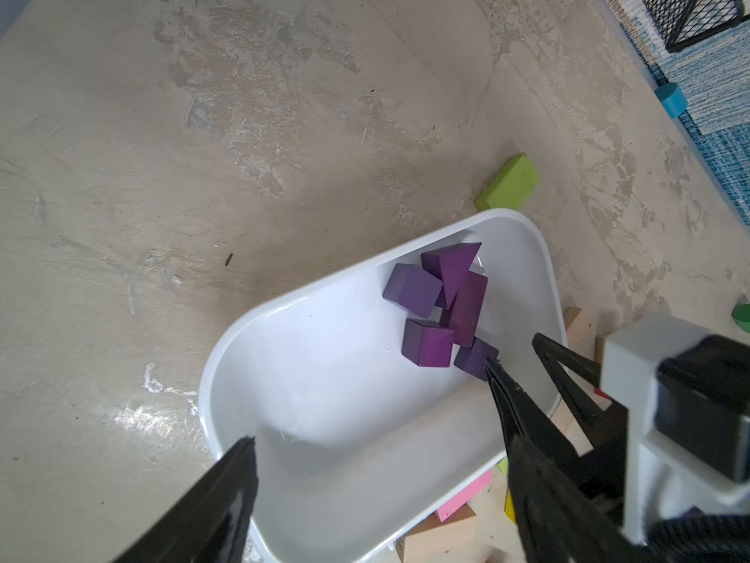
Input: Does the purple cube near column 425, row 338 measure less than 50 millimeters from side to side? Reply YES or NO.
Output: YES
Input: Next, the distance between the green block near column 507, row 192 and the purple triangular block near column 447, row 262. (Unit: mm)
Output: 90
